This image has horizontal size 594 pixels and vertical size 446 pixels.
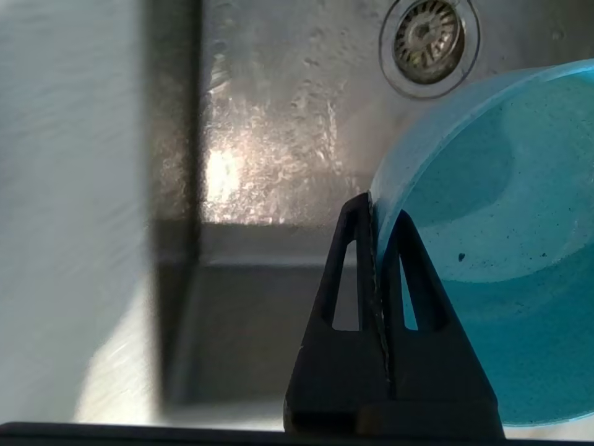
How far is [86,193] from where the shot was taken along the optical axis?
0.720 ft

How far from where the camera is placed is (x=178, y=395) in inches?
11.99

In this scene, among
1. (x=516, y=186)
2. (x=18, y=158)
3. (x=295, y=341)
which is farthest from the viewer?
(x=295, y=341)

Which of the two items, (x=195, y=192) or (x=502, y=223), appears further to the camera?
(x=195, y=192)

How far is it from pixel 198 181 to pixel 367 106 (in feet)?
0.67

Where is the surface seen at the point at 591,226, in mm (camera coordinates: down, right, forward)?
(1, 116, 150)

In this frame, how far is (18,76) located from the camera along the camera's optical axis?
193 millimetres

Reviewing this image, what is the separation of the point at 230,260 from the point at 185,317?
4.26 inches

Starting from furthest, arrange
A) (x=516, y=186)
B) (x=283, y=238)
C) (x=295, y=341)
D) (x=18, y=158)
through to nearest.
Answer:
(x=283, y=238), (x=295, y=341), (x=18, y=158), (x=516, y=186)

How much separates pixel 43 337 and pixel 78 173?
102 mm

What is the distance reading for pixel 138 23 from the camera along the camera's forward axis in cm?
19.4

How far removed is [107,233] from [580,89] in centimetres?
22.6

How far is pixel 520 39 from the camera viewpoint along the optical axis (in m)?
0.46

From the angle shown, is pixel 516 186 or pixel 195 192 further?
pixel 195 192

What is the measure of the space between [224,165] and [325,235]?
0.14 m

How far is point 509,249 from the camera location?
0.16 m

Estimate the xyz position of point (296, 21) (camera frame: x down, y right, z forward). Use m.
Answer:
(-0.199, 0.000, 0.408)

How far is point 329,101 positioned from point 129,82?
0.28 m

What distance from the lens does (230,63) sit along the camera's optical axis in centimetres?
40.8

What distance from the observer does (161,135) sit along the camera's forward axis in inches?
9.62

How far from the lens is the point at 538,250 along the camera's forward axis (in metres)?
0.16

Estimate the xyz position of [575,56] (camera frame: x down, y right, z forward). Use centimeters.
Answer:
(-20.6, 34.3, 47.6)

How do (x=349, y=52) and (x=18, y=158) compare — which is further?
(x=349, y=52)
